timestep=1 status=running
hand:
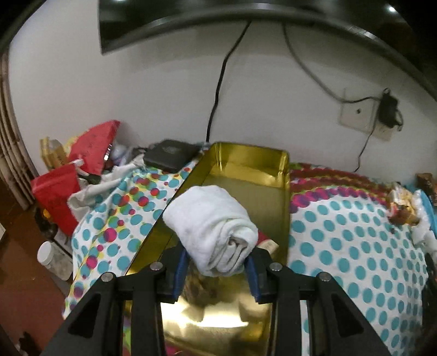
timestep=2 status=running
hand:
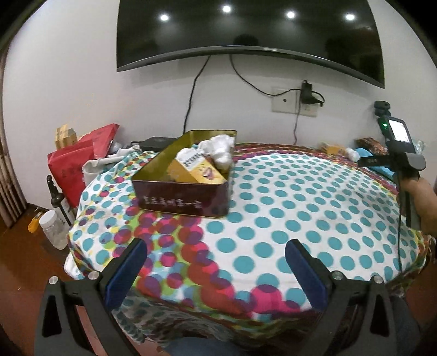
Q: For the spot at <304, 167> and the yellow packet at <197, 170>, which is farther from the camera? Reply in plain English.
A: Checking the spot at <304, 167> against the yellow packet at <197, 170>, the farther from the camera turns out to be the spot at <304, 167>.
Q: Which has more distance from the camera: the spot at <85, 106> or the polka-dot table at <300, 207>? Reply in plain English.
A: Of the two, the polka-dot table at <300, 207> and the spot at <85, 106>, the farther is the spot at <85, 106>.
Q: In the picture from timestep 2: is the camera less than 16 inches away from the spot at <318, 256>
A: Yes
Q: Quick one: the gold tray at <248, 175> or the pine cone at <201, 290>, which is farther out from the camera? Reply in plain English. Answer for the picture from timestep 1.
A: Of the pine cone at <201, 290> and the gold tray at <248, 175>, the one with the larger depth is the gold tray.
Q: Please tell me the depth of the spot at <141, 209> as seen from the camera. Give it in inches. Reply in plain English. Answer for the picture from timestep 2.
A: The estimated depth of the spot at <141, 209> from the camera is 10.3 inches.
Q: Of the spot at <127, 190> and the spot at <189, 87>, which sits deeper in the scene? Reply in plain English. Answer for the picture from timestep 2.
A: Of the spot at <127, 190> and the spot at <189, 87>, the one farther from the camera is the spot at <189, 87>.
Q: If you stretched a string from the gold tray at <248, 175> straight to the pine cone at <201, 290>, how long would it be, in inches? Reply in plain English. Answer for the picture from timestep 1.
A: The direct distance between the gold tray at <248, 175> and the pine cone at <201, 290> works out to 9.7 inches.
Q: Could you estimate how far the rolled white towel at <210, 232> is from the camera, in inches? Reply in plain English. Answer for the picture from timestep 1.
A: The distance from the camera to the rolled white towel at <210, 232> is 3.5 inches.
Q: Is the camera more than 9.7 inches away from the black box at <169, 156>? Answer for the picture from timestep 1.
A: Yes
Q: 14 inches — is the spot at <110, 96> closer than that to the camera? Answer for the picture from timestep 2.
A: No
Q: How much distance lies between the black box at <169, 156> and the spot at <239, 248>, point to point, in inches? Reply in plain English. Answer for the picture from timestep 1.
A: The estimated distance from the spot at <239, 248> to the black box at <169, 156> is 12.6 inches.
